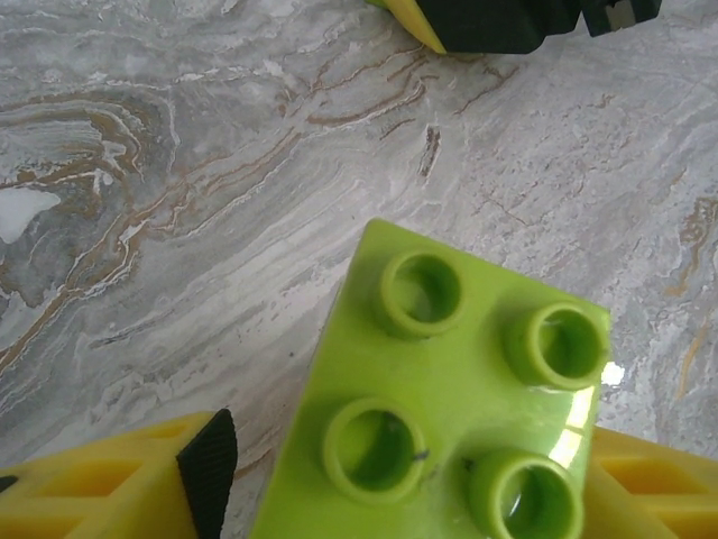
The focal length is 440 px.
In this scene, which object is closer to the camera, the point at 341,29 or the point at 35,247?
the point at 35,247

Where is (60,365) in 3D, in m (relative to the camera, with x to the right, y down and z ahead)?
(-0.095, 0.030, 0.135)

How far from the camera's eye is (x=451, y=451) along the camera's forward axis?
6.3 centimetres

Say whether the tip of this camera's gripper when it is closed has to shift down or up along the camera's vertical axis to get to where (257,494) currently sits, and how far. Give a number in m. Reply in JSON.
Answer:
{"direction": "down", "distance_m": 0.034}

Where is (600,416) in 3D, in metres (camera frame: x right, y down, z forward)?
(0.086, 0.053, 0.158)

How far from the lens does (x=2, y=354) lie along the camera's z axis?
134mm

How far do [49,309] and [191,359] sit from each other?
0.156 ft

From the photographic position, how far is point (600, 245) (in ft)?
0.584

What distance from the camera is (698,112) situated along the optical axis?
207 mm

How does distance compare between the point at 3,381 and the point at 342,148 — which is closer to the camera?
the point at 3,381

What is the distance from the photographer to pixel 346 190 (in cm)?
16.7

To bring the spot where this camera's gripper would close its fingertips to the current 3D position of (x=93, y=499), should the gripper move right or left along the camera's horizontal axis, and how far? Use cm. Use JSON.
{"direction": "left", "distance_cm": 3.8}

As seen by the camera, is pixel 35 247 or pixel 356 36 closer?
pixel 35 247

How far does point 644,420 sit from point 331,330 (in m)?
0.150

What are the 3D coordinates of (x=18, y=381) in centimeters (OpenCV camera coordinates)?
(-10.5, 3.4, 13.2)

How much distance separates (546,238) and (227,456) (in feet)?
0.463

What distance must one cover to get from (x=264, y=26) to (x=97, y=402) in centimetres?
15.5

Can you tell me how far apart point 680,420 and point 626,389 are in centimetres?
2.3

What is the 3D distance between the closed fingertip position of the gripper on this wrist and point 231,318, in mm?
74

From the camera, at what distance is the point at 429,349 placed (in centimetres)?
6.5

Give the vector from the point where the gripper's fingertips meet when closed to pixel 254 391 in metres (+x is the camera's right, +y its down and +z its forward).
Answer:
(-0.037, 0.004, 0.049)

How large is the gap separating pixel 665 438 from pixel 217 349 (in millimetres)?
164

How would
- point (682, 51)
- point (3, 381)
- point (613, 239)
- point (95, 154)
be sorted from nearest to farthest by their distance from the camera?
point (3, 381) < point (95, 154) < point (613, 239) < point (682, 51)

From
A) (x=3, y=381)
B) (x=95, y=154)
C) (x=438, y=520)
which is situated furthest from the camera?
(x=95, y=154)

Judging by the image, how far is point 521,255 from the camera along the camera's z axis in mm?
171

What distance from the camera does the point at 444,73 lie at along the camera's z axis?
0.190 m

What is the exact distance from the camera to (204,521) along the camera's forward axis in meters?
0.079
